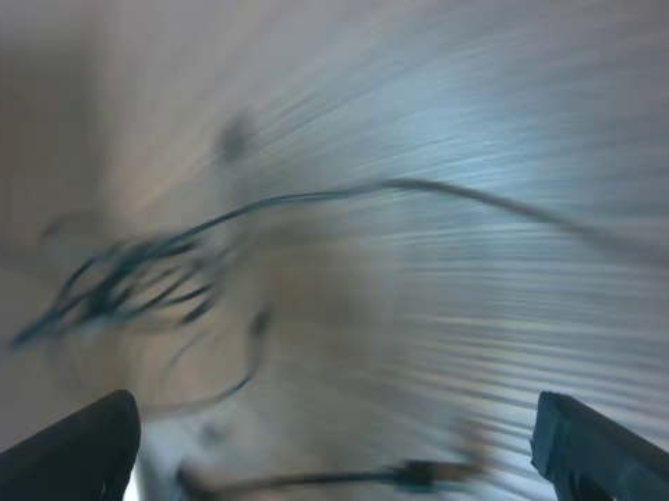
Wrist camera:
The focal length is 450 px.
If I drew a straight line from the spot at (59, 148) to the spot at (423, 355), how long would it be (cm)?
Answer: Roughly 95.0 cm in a straight line.
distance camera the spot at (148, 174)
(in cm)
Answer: Approximately 58.9 cm.
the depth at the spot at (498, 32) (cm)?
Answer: Depth: 14.8 cm.
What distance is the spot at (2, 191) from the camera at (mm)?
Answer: Roughly 853 mm.
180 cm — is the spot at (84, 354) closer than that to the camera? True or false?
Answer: true
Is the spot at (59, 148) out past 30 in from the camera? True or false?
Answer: true
